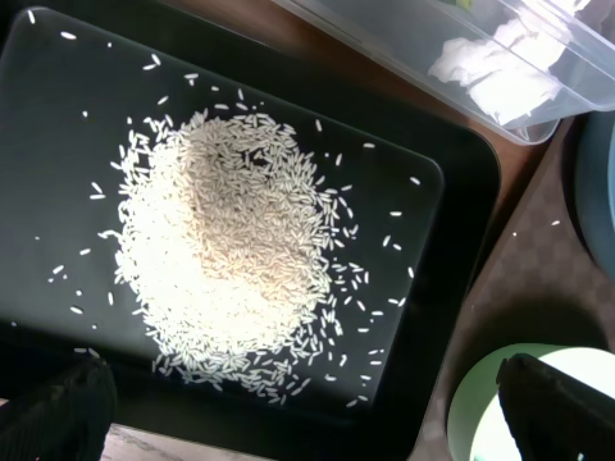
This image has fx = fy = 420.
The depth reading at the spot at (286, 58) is 20.3 cm.
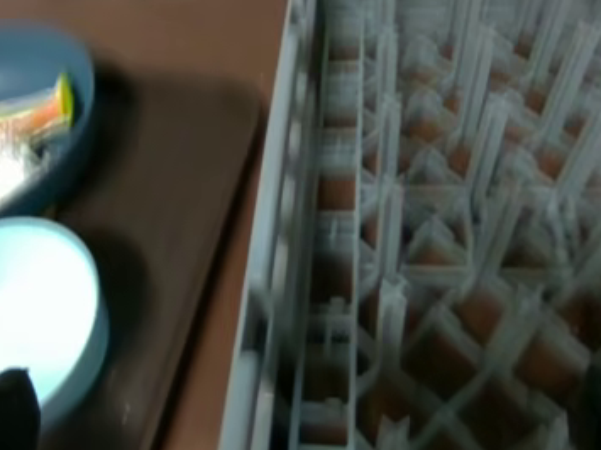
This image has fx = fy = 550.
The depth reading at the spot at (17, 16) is 50.6 cm.
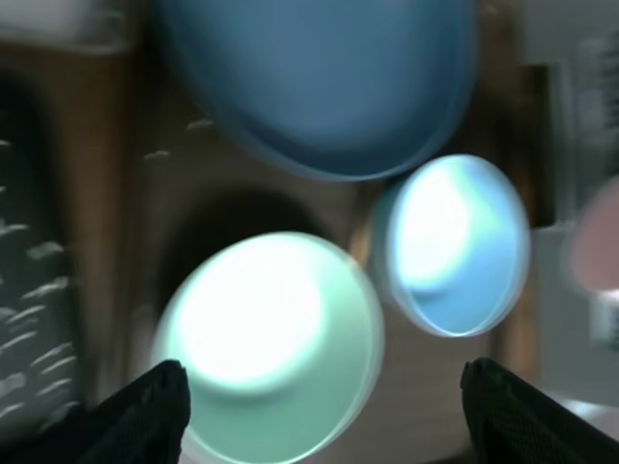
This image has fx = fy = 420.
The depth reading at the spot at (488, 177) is 29.0 cm.
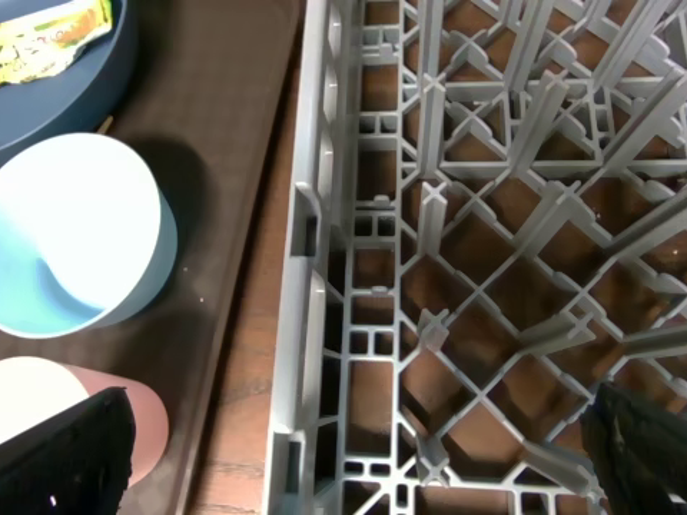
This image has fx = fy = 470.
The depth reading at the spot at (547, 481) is 22.4 cm.
